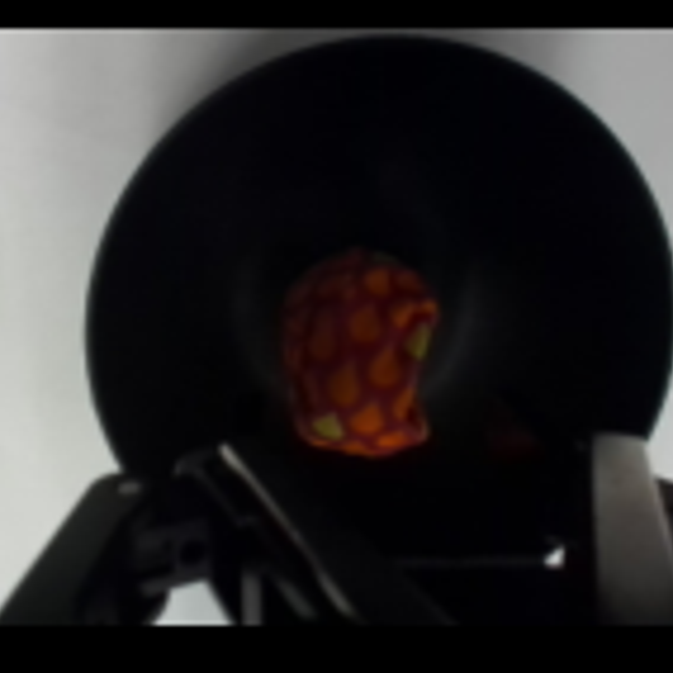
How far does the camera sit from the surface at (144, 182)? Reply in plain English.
Measured from the camera, the surface at (144, 182) is 0.154m away.
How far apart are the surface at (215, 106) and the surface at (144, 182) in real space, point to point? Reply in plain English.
The straight-line distance between the surface at (215, 106) and the surface at (144, 182) is 0.028m.
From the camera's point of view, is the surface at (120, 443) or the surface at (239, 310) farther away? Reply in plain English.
Between the surface at (239, 310) and the surface at (120, 443), the greater distance from the camera belongs to the surface at (239, 310).
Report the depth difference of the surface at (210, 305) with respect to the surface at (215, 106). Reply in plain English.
Measured from the camera, the surface at (210, 305) sits behind the surface at (215, 106) by 0.064m.
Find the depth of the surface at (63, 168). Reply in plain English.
The photo places the surface at (63, 168) at a depth of 0.208m.
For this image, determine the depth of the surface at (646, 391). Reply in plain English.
The distance from the camera to the surface at (646, 391) is 0.198m.
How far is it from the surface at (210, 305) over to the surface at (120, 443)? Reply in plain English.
The distance separating the surface at (210, 305) and the surface at (120, 443) is roughly 0.068m.
